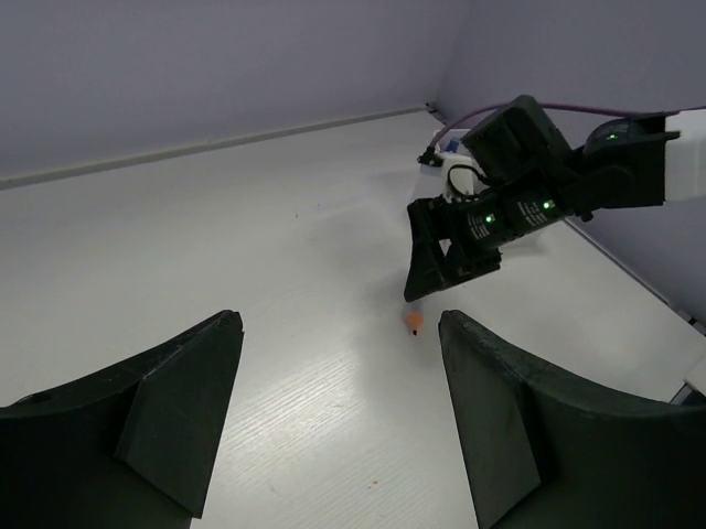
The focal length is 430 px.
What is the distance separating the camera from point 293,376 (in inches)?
18.65

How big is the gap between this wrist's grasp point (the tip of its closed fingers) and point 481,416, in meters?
0.06

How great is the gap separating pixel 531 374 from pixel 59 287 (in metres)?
0.54

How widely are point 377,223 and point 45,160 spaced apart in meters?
0.48

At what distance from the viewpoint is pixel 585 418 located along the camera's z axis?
57 millimetres

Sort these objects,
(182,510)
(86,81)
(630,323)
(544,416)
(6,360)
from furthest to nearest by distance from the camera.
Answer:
(630,323)
(86,81)
(6,360)
(182,510)
(544,416)

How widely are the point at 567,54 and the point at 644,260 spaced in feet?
1.28

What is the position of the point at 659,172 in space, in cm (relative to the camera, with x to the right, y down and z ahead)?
(23.4, -7.6, 33.0)

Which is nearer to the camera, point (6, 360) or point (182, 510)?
point (182, 510)

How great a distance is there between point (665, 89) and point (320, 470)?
0.74 m

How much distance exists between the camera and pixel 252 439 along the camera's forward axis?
16.55 inches

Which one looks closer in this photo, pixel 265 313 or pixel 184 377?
pixel 184 377

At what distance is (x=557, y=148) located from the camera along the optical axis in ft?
1.24

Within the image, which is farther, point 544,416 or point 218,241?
point 218,241

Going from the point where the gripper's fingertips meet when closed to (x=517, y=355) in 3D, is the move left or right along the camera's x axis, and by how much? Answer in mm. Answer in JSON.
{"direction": "right", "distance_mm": 43}

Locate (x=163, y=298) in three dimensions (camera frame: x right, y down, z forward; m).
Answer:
(-0.224, 0.032, 0.500)

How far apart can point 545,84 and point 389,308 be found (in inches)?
22.03

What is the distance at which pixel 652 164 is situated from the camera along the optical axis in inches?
13.00

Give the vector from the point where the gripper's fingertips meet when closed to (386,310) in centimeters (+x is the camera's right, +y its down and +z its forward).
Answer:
(4.6, 3.5, 41.6)

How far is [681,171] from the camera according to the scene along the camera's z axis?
0.33 meters

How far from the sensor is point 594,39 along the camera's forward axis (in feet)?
2.35

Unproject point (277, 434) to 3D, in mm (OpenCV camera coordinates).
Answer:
(-78, 163, 428)

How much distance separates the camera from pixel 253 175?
0.68 metres

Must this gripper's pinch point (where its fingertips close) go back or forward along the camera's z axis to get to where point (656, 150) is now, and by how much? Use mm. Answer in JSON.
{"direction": "forward", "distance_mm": 175}

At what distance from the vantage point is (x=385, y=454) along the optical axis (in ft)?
1.45

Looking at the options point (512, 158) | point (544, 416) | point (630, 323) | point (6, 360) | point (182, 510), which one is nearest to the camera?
point (544, 416)

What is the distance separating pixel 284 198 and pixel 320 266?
0.14 meters
